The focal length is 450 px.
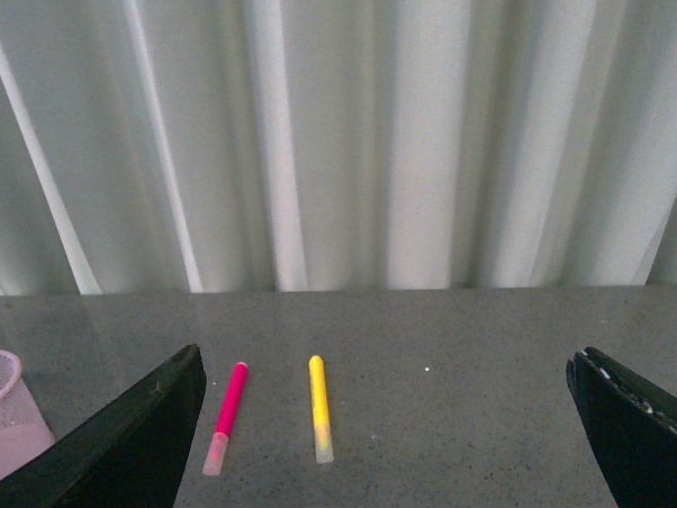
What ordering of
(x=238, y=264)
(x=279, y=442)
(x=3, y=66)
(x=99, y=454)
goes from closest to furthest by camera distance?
(x=99, y=454), (x=279, y=442), (x=3, y=66), (x=238, y=264)

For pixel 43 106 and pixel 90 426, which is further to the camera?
pixel 43 106

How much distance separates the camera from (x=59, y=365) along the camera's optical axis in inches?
20.84

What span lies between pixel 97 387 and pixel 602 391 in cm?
53.4

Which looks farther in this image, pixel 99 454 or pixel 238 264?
pixel 238 264

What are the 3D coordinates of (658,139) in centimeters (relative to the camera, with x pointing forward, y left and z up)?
(54.1, -39.2, 14.0)

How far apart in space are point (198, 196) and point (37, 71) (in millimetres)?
219

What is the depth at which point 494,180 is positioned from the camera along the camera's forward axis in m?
0.625

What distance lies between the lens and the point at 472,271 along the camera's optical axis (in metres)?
0.716

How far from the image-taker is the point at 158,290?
72.0 centimetres

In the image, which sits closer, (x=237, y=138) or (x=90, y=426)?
(x=90, y=426)

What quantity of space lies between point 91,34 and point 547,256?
670 millimetres

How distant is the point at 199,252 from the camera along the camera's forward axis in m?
0.627

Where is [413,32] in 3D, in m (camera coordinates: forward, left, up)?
(0.498, -0.083, 0.247)

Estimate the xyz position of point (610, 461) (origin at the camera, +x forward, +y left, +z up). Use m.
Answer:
(0.085, -0.053, -0.040)

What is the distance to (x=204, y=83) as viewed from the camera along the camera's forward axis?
0.536m

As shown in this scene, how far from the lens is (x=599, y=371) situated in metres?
0.087

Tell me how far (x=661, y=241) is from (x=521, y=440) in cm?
41.9

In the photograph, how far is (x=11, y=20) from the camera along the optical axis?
47.7 cm

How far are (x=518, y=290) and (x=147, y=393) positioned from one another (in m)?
0.628

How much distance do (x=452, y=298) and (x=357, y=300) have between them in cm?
13.3

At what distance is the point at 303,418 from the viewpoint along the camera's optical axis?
1.465 ft

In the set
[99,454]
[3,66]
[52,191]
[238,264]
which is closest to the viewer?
[99,454]
